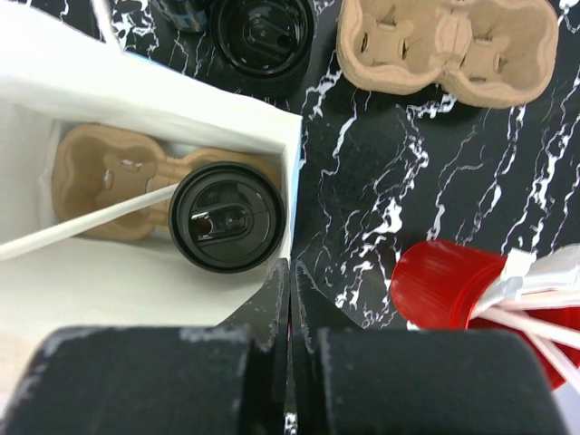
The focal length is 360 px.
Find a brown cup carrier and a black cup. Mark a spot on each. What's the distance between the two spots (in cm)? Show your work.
Brown cup carrier: at (488, 49), depth ≈ 37.9 cm
Black cup: at (263, 36), depth ≈ 32.4 cm
Offset across the image ≈ 23.8 cm
Depth offset = 37.9 − 32.4 = 5.5 cm
Total distance = √(offset across the image² + depth offset²) = √(23.8² + 5.5²) = 24.4 cm
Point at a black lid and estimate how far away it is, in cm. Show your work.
Pixel: (227, 208)
Edges: (227, 162), (227, 272)
Size in the image = 272 − 162 = 110 px
True size ≈ 8.2 cm
Depth = focal length × true size ÷ size in the image = 360 × 8.2 ÷ 110 = 26.8 cm
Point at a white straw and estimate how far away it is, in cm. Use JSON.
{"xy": [560, 334], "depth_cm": 28.1}
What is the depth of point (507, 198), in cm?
42.3
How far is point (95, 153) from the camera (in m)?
0.348
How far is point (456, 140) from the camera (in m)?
0.411
